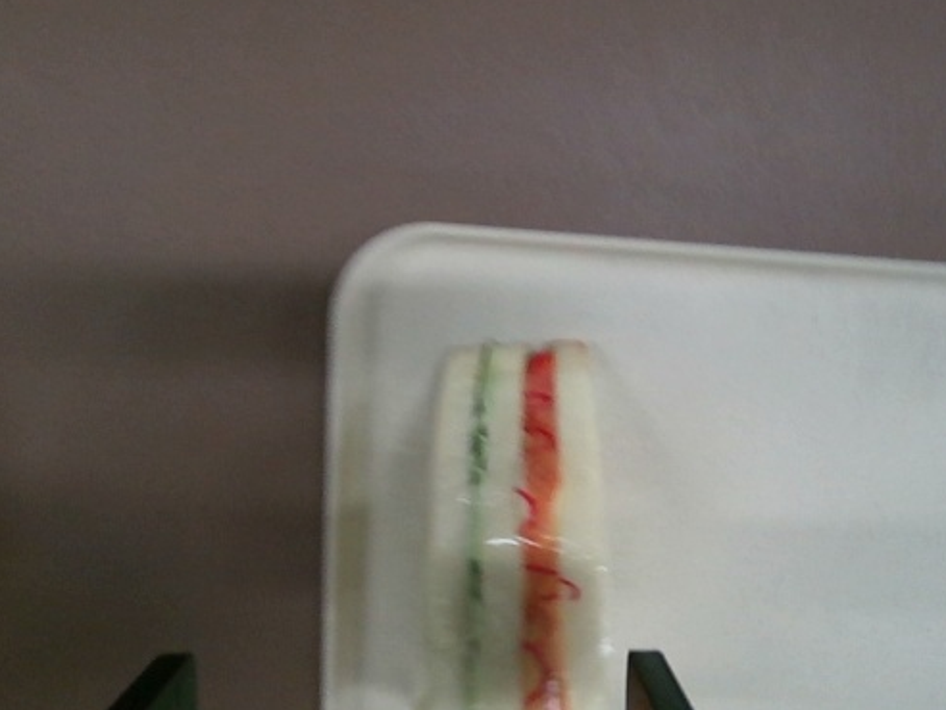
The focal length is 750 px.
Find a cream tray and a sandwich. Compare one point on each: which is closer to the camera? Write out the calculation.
Cream tray: at (858, 476), depth: about 27.1 cm
Sandwich: at (522, 572), depth: about 21.5 cm
Depths: 21.5 < 27.1
Closer: sandwich
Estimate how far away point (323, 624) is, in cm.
28.6
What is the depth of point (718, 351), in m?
0.263
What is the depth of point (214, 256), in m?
0.261
